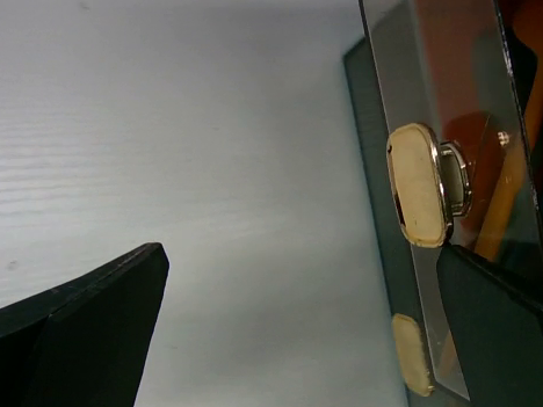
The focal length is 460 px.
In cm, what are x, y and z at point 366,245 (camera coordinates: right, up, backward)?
(5.5, -2.4, -26.3)

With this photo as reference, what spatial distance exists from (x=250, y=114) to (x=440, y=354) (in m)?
0.154

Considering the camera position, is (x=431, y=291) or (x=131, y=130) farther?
(x=131, y=130)

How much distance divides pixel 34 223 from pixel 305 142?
0.468ft

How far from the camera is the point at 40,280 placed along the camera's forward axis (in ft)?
0.723

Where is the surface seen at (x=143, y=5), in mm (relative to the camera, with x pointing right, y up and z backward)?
(-67, 103, -238)

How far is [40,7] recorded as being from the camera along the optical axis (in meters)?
0.225

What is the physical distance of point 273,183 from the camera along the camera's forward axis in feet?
0.824

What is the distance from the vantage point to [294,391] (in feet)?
0.818

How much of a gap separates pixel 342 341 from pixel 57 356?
19.3cm

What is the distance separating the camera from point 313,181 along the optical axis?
25.7cm

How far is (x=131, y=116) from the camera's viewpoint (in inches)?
9.22

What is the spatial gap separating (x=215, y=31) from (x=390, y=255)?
0.155m

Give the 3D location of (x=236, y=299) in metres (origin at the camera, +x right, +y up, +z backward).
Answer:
(-0.018, -0.050, -0.243)

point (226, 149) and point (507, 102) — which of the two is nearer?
point (507, 102)

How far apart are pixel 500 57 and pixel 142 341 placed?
0.464 ft

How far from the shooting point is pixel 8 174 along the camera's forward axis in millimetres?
219

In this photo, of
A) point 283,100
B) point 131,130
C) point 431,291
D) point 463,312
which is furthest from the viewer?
point 283,100

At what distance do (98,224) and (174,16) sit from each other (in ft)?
0.376

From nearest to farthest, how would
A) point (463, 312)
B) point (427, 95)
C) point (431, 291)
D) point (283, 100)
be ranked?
point (463, 312)
point (427, 95)
point (431, 291)
point (283, 100)

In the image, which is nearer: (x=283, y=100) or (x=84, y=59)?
(x=84, y=59)

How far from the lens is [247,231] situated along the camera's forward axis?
24.7cm

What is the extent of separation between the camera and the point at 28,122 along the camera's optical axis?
0.728ft
